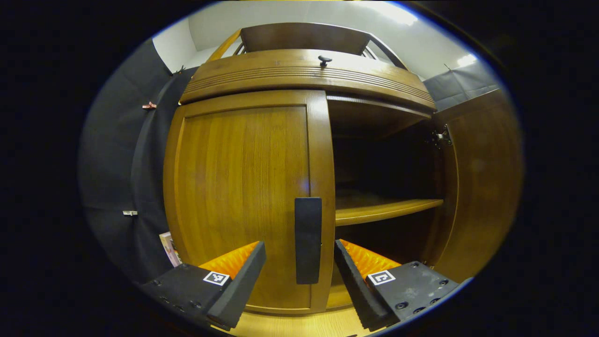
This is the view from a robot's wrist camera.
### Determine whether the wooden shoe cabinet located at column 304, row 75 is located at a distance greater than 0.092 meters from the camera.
Yes.

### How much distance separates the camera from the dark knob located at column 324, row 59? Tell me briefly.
Depth: 0.180 meters.

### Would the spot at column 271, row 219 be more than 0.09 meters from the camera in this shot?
Yes.

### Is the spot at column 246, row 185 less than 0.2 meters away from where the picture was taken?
Yes.

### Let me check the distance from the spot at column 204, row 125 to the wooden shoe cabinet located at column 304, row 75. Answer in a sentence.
That's roughly 0.171 meters.

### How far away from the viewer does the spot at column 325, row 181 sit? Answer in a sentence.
I'd estimate 0.173 meters.

